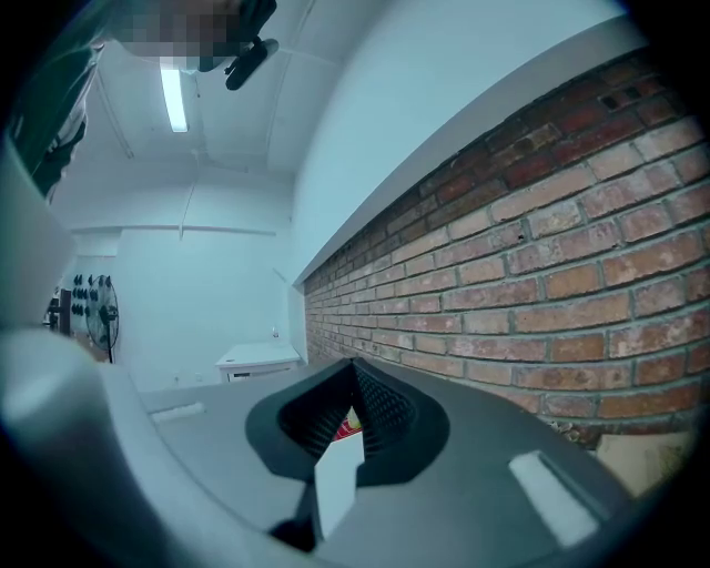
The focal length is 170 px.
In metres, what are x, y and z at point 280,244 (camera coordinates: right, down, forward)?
(-0.974, -0.440, 2.021)

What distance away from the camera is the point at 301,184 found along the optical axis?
163.6cm

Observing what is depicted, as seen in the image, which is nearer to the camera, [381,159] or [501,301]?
[501,301]

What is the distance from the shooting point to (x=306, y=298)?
5.915ft

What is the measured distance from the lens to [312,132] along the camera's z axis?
56.28 inches

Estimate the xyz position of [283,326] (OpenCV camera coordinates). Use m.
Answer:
(-0.855, 0.562, 1.844)

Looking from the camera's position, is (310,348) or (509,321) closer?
(509,321)

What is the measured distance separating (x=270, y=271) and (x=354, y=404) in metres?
2.09

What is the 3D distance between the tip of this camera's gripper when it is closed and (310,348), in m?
1.74

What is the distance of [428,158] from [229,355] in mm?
1652

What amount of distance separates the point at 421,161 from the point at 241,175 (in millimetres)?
2650

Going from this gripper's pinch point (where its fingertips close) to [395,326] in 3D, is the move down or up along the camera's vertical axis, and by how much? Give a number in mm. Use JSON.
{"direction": "down", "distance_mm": 117}

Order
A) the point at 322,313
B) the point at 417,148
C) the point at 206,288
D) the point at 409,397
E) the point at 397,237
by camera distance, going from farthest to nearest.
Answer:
1. the point at 206,288
2. the point at 322,313
3. the point at 397,237
4. the point at 417,148
5. the point at 409,397

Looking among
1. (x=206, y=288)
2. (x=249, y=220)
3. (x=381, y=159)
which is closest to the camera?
(x=381, y=159)

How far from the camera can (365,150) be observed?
0.51 meters

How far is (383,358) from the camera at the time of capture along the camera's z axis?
2.050 feet

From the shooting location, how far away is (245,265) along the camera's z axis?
1.78 meters

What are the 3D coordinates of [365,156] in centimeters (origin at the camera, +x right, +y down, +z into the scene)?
(3.3, -42.7, 51.1)

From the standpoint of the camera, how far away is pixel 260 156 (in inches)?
74.28

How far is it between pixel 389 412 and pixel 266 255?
7.184ft

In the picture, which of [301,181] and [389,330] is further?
[301,181]

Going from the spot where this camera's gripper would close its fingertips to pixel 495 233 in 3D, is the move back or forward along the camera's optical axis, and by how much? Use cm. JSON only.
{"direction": "forward", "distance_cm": 19.3}

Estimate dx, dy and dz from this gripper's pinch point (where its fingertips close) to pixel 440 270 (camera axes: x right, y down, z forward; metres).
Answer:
(0.237, -0.077, 0.321)

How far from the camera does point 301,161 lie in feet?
5.93

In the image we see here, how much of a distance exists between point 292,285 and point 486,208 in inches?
73.96

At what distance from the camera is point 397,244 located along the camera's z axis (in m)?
0.58

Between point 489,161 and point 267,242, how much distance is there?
2.21 metres
